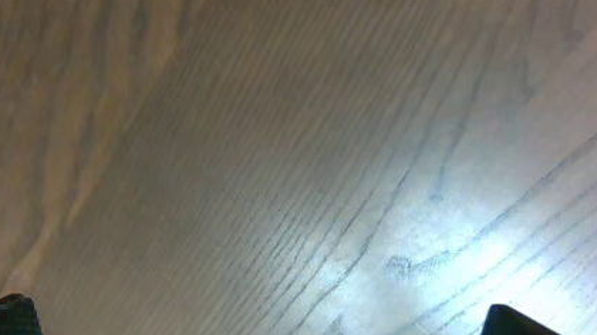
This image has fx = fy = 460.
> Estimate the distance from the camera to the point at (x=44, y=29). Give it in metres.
0.247
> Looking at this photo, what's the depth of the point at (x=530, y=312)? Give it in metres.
0.314
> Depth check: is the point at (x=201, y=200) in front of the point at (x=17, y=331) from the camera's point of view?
Nope.
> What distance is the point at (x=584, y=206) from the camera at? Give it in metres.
0.293
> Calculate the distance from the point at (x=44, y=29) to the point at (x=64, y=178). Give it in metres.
0.089
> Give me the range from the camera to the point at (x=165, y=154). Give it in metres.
0.272
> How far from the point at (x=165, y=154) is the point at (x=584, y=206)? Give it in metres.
0.254
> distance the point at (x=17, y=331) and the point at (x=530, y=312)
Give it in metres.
0.314
